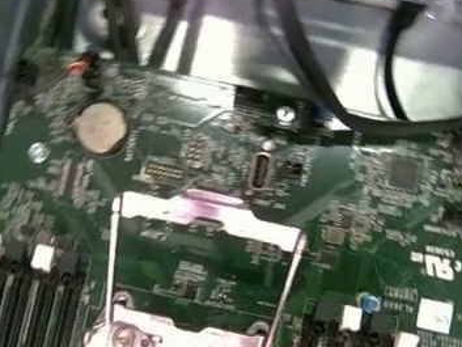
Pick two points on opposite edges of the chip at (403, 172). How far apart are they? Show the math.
Actual size: about 1.3 cm
Edges: (401, 189), (406, 157)
Size in the image = sqrt((406 - 401)^2 + (189 - 157)^2) = 32 px
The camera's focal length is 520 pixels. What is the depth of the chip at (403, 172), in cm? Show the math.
Depth = focal length * actual size / size in the image = 520 * 1.3 / 32 = 21.1 cm
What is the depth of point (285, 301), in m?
0.205
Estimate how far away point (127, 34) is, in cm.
22.5
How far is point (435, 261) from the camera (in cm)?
20.6
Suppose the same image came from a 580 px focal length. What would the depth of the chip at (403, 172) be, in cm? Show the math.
Depth = focal length * actual size / size in the image = 580 * 1.3 / 32 = 23.6 cm
